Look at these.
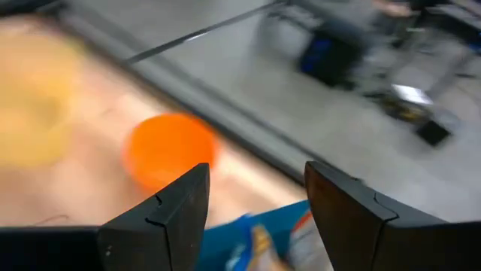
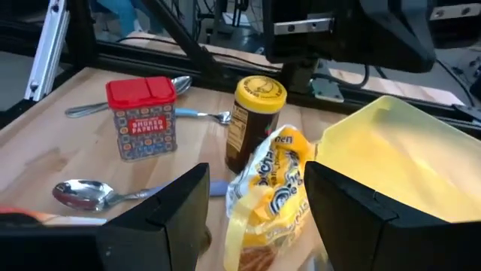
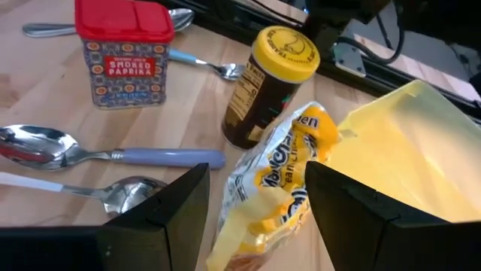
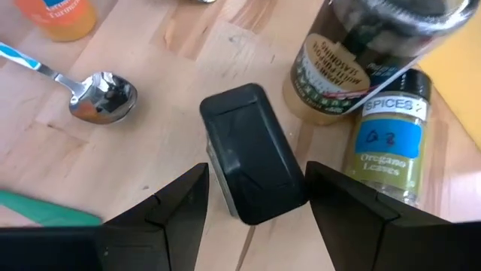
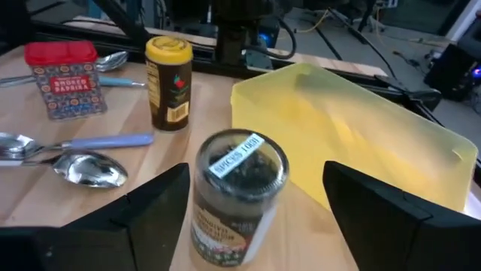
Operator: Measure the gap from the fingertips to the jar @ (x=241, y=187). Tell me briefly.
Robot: Looks like 2.7 cm.
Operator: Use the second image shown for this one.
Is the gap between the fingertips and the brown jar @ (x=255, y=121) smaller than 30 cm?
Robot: Yes
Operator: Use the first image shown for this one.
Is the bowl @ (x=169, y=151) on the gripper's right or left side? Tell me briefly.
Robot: Left for the bowl @ (x=169, y=151).
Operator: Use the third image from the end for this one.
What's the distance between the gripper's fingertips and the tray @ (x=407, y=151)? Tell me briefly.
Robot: About 30.0 cm straight-line.
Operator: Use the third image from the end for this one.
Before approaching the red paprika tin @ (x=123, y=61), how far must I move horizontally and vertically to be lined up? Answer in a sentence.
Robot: 10.1 cm left and 4.2 cm up should do it.
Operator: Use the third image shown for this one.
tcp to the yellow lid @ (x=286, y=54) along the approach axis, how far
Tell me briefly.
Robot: Something like 7.9 cm.
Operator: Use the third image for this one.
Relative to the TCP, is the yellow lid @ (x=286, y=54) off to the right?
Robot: Yes
